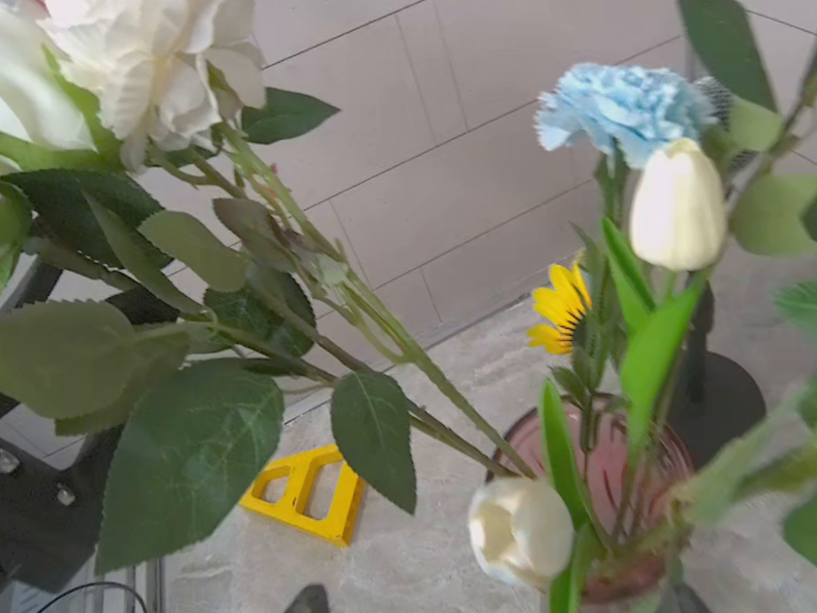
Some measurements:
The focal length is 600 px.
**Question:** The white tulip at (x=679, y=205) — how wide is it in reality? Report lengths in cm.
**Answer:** Probably around 3.3cm.

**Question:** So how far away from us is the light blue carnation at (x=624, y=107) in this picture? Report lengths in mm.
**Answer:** The light blue carnation at (x=624, y=107) sits about 224mm away.

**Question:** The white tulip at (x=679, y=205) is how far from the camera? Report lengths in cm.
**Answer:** That's 21.1cm.

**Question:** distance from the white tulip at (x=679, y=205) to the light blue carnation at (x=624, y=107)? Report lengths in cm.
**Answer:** Approximately 4.2cm.

